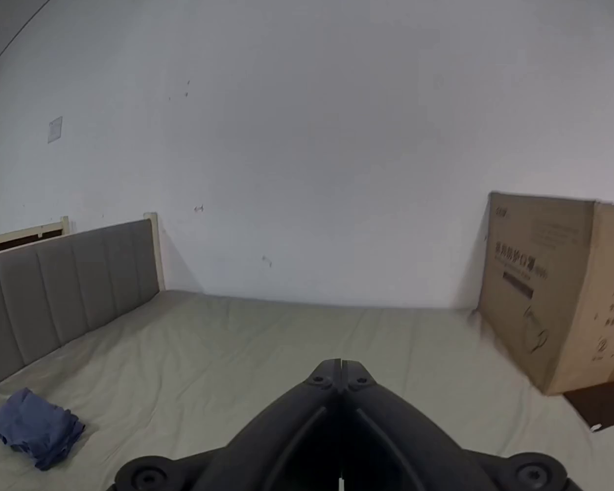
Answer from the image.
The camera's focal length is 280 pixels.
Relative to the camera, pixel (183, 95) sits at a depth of 113.6 cm.
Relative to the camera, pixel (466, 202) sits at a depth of 97.8 cm.
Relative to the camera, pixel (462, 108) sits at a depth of 90.2 cm.
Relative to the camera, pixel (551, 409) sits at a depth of 40.5 cm.
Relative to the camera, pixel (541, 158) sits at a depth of 85.5 cm.
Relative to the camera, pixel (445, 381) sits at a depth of 60.0 cm.
